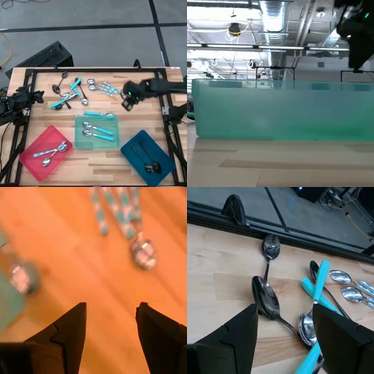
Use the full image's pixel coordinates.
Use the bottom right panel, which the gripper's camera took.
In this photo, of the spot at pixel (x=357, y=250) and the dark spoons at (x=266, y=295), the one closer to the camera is the dark spoons at (x=266, y=295).
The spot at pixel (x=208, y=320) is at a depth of 0.192 m.
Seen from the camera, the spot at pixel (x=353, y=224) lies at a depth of 4.054 m.
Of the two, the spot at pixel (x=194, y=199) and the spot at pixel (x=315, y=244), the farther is the spot at pixel (x=194, y=199).
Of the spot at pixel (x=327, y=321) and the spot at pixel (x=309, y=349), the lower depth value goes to the spot at pixel (x=327, y=321).
